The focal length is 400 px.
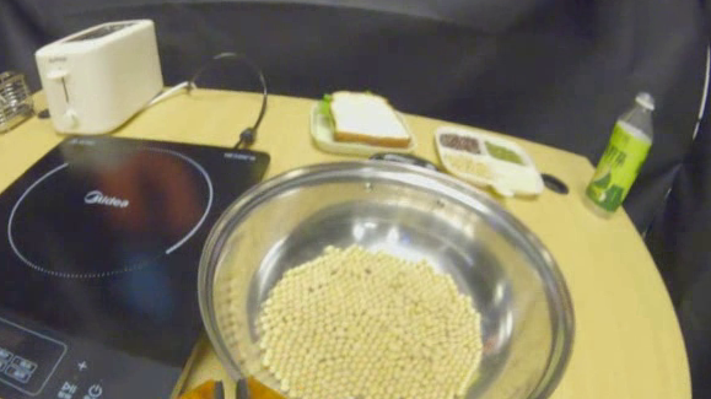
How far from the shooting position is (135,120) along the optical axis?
547mm

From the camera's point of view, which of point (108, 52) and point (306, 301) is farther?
point (108, 52)

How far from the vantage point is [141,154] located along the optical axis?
379 mm

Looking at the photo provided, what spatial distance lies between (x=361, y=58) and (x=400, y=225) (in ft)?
1.673

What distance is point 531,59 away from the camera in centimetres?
73.6

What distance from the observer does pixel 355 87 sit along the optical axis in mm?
789

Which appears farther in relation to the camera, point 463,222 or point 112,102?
point 112,102

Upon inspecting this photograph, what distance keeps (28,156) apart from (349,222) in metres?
0.454

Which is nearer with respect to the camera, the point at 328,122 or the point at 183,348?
the point at 183,348

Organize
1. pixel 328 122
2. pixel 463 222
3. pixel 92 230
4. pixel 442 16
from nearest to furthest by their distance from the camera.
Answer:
pixel 92 230, pixel 463 222, pixel 328 122, pixel 442 16

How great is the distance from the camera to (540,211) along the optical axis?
0.517 metres

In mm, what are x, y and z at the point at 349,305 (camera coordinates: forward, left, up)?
(314, 2, -97)

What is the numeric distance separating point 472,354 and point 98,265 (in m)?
0.310

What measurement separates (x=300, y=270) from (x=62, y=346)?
0.670 feet

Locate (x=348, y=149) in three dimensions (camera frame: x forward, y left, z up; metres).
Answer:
(0.538, 0.008, 0.077)

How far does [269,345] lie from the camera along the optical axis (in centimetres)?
26.7

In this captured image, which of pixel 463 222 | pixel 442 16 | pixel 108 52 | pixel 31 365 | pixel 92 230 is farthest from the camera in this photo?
pixel 442 16

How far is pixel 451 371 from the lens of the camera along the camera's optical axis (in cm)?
27.9

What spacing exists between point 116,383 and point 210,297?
0.297 ft

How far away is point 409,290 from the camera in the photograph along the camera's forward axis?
33.8cm

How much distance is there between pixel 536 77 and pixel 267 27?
1.874ft

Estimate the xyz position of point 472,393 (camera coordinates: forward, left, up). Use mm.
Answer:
(258, -101, -157)

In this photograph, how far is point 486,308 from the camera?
325mm
